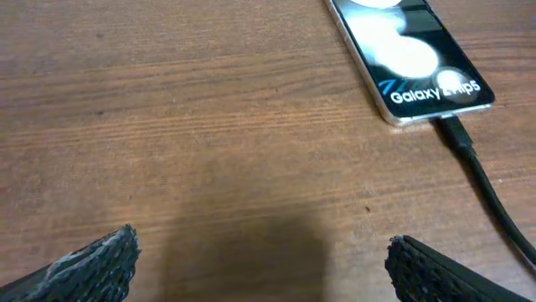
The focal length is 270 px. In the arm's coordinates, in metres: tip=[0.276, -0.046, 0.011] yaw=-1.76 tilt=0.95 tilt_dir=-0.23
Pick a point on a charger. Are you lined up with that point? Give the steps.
Charger: at (490, 197)
Going straight down, the gripper lands at: (263, 257)
Offset right in the image ≈ 0.116 m
Offset up in the image ≈ 0.029 m
Image right, in the arm's axes = (cos(yaw), sin(yaw)) = (cos(-1.76), sin(-1.76)) = (-0.188, -0.982)
Image up, in the arm's axes = (-sin(yaw), cos(yaw)) = (0.982, -0.188)
Move = offset right · image right + offset up · image up = 0.116 · (-0.188, -0.982) + 0.029 · (0.982, -0.188) = (0.007, -0.119) m
New position = tip + move = (0.276, -0.046) + (0.007, -0.119) = (0.283, -0.165) m
Length of the move = √(0.007² + (-0.119)²) = 0.119 m
Lined up (within 0.02 m)? 0.119 ≥ 0.02, so no
